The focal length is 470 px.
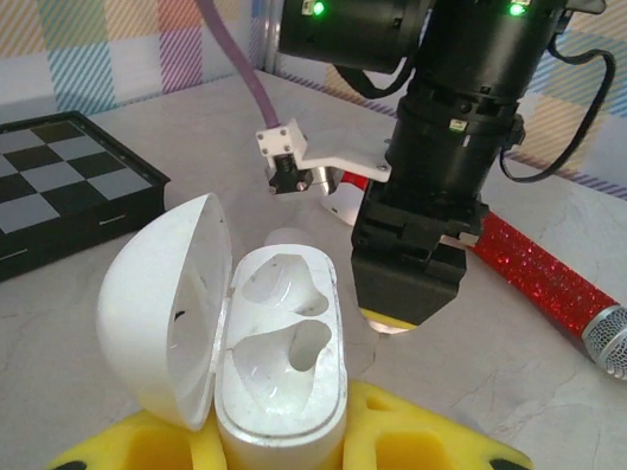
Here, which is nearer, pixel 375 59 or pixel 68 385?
pixel 375 59

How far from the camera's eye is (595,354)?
344 millimetres

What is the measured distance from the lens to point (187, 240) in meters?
0.07

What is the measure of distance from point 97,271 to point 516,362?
1.066ft

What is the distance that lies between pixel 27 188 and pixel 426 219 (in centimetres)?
31.5

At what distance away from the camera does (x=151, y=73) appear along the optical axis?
673 mm

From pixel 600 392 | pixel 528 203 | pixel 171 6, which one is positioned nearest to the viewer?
pixel 600 392

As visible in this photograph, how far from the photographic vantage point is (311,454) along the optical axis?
6.3 centimetres

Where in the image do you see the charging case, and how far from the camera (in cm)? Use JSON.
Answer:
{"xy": [277, 365], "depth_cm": 7.3}

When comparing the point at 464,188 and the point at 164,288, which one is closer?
the point at 164,288

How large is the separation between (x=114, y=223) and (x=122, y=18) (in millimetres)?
362

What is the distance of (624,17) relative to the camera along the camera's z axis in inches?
23.74

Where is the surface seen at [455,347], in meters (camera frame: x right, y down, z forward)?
(0.105, 0.084, 0.352)

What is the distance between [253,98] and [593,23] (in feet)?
1.53

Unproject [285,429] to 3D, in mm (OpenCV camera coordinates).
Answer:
(-4, 26, 62)

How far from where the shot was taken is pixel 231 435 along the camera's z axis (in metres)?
0.06

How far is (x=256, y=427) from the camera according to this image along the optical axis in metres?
0.06

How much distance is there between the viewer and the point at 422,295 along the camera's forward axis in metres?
0.26
